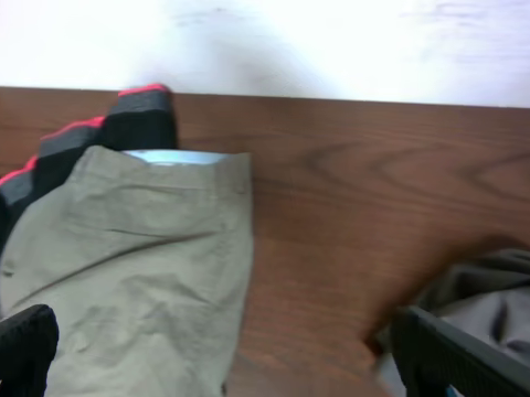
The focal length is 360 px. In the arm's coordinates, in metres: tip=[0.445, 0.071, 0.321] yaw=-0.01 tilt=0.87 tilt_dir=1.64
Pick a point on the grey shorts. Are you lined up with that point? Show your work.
Grey shorts: at (500, 298)
Going straight down, the gripper lands at: (251, 347)
Gap right in the picture: about 0.254 m
Gap up in the picture: about 0.048 m
Picture right, in the arm's axes = (cos(yaw), sin(yaw)) = (cos(-0.01), sin(-0.01)) = (1.000, -0.010)
Picture up, in the arm's axes = (-sin(yaw), cos(yaw)) = (0.010, 1.000)
Move = gap right * picture right + gap up * picture up = 0.254 * (1.000, -0.010) + 0.048 * (0.010, 1.000) = (0.254, 0.045) m
New position = tip + move = (0.445, 0.071) + (0.254, 0.045) = (0.699, 0.116) m
Length of the move = sqrt(0.254^2 + 0.045^2) = 0.258 m
Lined up (within 0.02 m)? 0.258 >= 0.02, so no
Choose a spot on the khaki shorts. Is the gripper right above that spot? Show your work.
Khaki shorts: at (136, 275)
Going straight down, the gripper lands at: (251, 347)
Gap right in the picture: about -0.124 m
Gap up in the picture: about 0.073 m
Picture right, in the arm's axes = (cos(yaw), sin(yaw)) = (cos(-0.01), sin(-0.01)) = (1.000, -0.010)
Picture up, in the arm's axes = (-sin(yaw), cos(yaw)) = (0.010, 1.000)
Move = gap right * picture right + gap up * picture up = -0.124 * (1.000, -0.010) + 0.073 * (0.010, 1.000) = (-0.123, 0.074) m
New position = tip + move = (0.445, 0.071) + (-0.123, 0.074) = (0.322, 0.145) m
Length of the move = sqrt((-0.123)^2 + 0.074^2) = 0.144 m
Lined up (within 0.02 m)? 0.144 >= 0.02, so no
